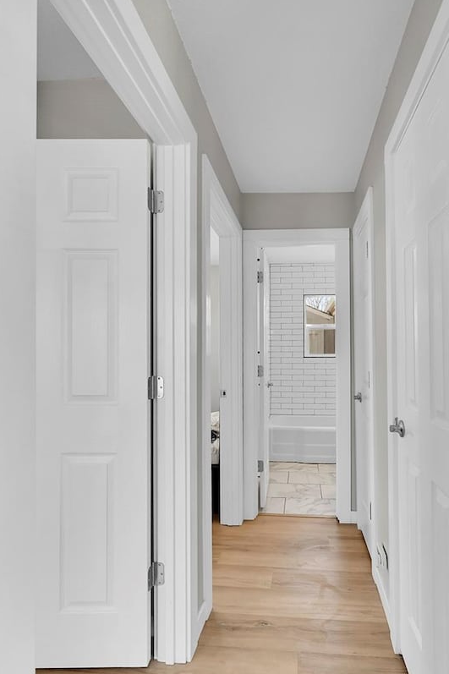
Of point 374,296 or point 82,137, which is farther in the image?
point 374,296

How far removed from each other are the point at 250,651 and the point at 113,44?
225cm

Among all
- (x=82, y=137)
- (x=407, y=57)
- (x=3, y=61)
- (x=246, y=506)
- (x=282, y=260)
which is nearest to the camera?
(x=3, y=61)

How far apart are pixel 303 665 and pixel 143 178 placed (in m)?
2.01

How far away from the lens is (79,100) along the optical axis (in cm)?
222

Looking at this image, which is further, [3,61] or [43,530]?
[43,530]

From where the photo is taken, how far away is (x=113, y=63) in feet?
4.67

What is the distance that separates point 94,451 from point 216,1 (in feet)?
5.49

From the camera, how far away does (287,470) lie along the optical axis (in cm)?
546

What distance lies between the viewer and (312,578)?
283 cm

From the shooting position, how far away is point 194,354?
2.18 metres

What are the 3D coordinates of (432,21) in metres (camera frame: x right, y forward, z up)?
(0.60, 1.46, 0.91)

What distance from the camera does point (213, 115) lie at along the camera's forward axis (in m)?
2.64

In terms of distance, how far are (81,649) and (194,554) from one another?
1.77ft

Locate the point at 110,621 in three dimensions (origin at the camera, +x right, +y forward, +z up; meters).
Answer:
(-0.44, 2.02, -1.09)

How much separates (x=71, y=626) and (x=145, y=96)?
1943 millimetres

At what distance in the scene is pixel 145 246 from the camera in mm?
1995

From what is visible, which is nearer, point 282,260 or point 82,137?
point 82,137

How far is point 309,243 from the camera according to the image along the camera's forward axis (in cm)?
393

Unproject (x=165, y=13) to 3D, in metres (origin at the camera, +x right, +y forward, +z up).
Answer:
(-0.20, 1.73, 1.09)

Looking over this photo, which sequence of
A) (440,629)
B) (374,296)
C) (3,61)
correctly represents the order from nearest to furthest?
(3,61)
(440,629)
(374,296)

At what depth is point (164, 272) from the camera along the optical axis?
2055 millimetres

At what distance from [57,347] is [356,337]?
7.87 feet
